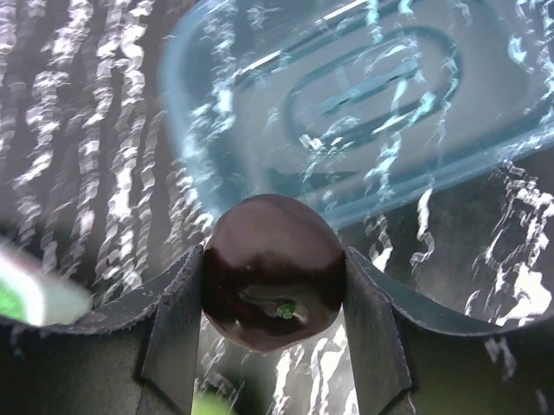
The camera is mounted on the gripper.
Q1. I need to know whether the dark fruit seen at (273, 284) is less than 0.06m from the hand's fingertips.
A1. yes

